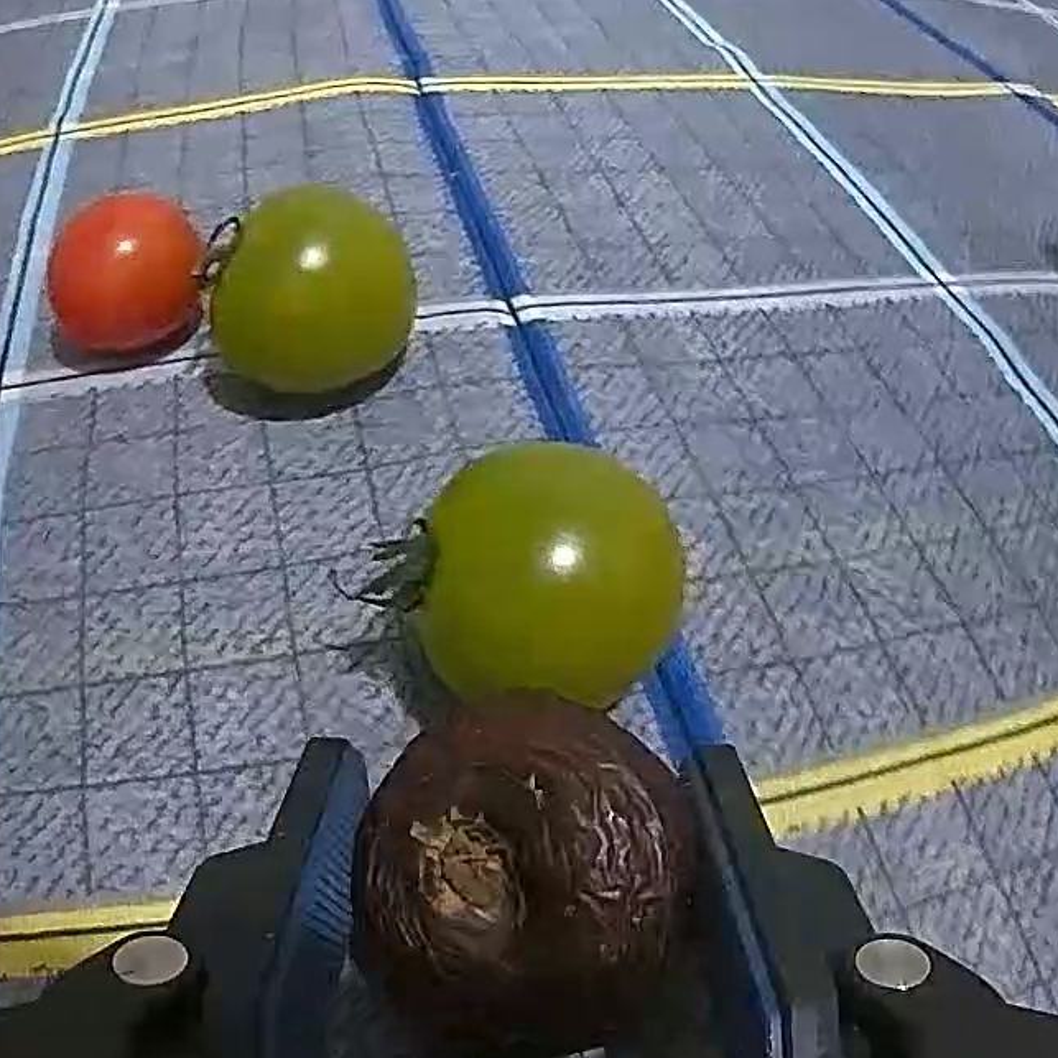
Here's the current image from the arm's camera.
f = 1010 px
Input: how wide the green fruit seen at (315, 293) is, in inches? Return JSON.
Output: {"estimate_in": 1.4}
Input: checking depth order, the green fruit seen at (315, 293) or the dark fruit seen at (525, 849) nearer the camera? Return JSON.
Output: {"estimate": "dark fruit"}
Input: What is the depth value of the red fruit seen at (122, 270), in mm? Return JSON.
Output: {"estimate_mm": 171}
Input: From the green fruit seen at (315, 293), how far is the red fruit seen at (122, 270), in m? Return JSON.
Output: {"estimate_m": 0.041}
